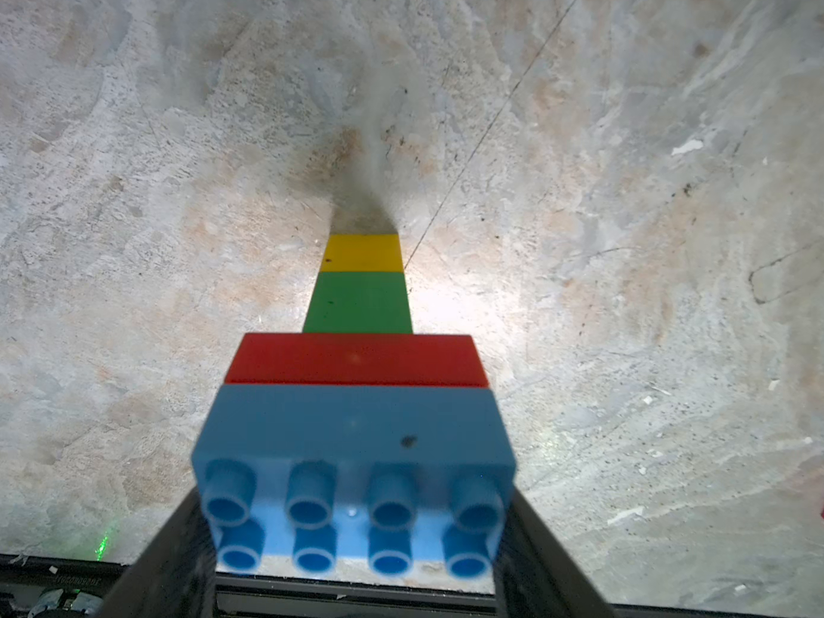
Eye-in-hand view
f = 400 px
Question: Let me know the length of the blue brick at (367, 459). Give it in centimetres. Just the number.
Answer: 6.0

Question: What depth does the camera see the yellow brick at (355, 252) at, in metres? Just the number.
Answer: 0.166

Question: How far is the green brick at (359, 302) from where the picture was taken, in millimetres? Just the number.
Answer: 136

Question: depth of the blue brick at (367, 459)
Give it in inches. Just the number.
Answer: 3.0

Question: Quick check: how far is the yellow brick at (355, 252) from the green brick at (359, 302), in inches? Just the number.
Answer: 1.4

